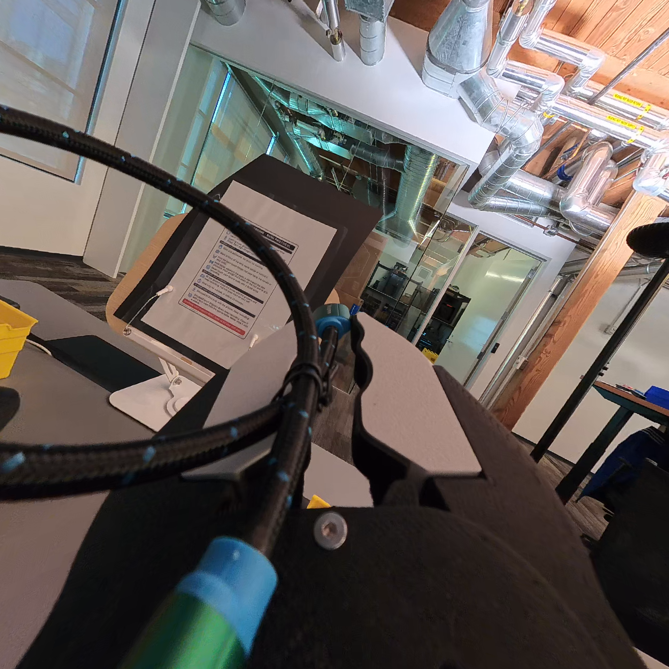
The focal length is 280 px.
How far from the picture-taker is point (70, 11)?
2139 mm

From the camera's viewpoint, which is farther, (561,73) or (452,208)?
(452,208)

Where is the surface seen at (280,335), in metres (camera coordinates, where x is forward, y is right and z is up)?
(0.111, -0.021, 0.000)

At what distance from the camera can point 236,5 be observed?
2441 millimetres

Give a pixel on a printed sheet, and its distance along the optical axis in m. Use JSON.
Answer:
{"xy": [235, 271], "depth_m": 0.463}

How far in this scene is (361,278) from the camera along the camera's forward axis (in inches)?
123.26

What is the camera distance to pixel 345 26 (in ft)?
7.958

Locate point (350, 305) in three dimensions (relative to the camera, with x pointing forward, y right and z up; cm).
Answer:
(318.4, 17.6, 33.0)

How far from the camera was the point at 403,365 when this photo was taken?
0.096 m

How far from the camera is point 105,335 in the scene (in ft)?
2.094

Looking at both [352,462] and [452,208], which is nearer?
[352,462]

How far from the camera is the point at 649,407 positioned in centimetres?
159.3

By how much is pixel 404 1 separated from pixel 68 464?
366.7cm

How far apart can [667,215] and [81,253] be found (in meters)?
5.671

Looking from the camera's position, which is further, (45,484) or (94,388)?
(94,388)

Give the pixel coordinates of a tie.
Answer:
[306,366]

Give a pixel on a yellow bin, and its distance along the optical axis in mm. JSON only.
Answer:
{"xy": [10, 325], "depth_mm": 415}

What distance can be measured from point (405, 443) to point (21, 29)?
363.0 centimetres

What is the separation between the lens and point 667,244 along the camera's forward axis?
134.6cm

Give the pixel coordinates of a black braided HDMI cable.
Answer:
(253,231)

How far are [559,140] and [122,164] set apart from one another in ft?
14.351
